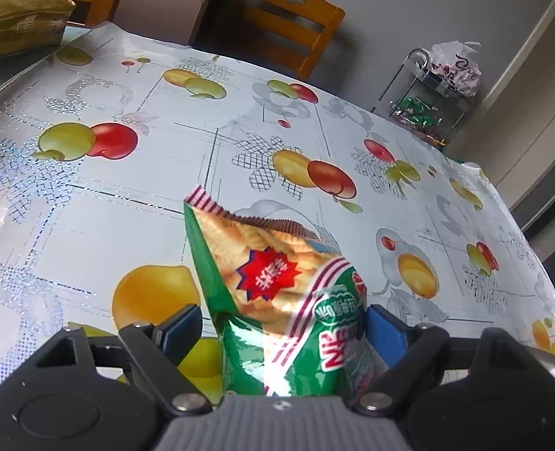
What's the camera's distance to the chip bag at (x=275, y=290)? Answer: About 12.0 centimeters from the camera.
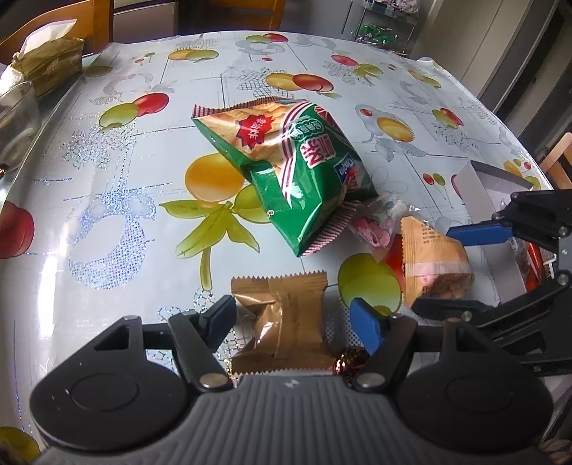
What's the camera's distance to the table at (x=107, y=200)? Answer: About 18.5 centimeters from the camera.
